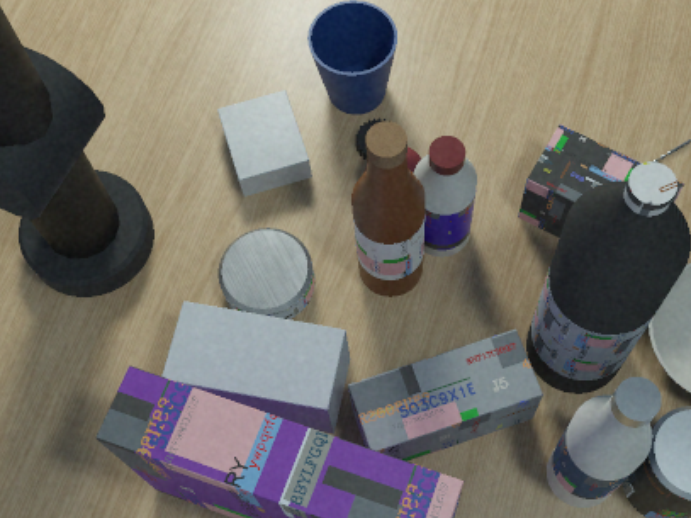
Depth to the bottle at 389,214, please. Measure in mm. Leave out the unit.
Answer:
794
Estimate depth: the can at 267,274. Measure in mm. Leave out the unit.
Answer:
911
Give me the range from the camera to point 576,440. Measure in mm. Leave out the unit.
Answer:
725
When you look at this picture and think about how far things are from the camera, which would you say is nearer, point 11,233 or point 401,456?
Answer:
point 401,456
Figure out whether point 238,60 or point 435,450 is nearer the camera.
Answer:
point 435,450
